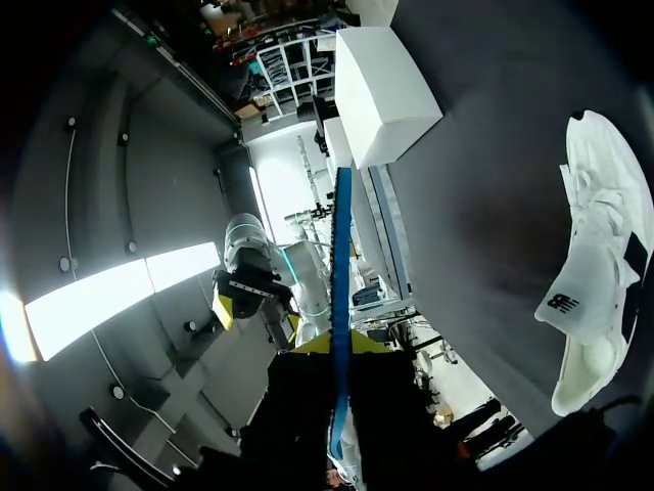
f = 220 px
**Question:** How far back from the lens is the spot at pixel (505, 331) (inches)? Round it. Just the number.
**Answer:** 13

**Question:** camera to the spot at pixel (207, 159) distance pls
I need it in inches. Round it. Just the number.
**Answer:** 150

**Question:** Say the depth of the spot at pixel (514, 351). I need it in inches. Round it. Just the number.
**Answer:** 12

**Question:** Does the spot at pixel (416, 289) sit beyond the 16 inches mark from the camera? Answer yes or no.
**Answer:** yes

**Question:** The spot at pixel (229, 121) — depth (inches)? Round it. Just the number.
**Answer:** 149

